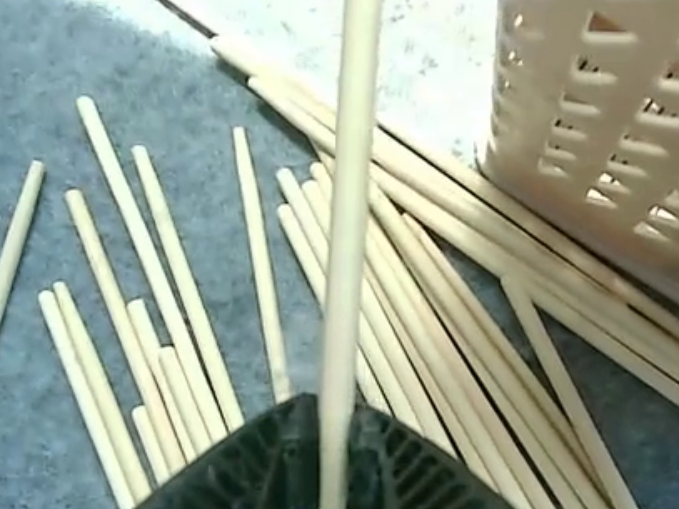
**Question:** Give me the depth of the basket at column 663, row 79. In m, please. A rough figure will do. Tell me briefly.
**Answer:** 0.13 m or so.

**Question:** Along the viewing direction, how far away is the spot at pixel column 125, row 174, in m? A rough figure will do. Tell me briefly.
**Answer:** I'd estimate 0.26 m.

**Question:** Along the viewing direction, how far away is the spot at pixel column 664, row 37, in m? A rough figure will do. Tell me briefly.
**Answer:** It's about 0.12 m away.

**Question:** For this image, determine the depth of the spot at pixel column 297, row 142. In m, please. A rough figure will do. Tell me briefly.
**Answer:** Looks like 0.26 m.

**Question:** How far away does the spot at pixel column 217, row 362 sit from the point where this was shot, in m? A rough figure will do. Tell me briefly.
**Answer:** The depth is 0.24 m.

**Question:** Say the depth of the spot at pixel column 234, row 115. In m, please. A rough figure will do. Tell me briefly.
**Answer:** Maybe 0.26 m.

**Question:** How far off is the spot at pixel column 217, row 362 from the basket at column 663, row 79, in m? A rough figure will do. Tell me briefly.
**Answer:** Just about 0.16 m.

**Question:** Estimate the distance from the camera to the spot at pixel column 469, row 72. In m, please. A rough figure will do. Tell me briefly.
**Answer:** Roughly 0.25 m.

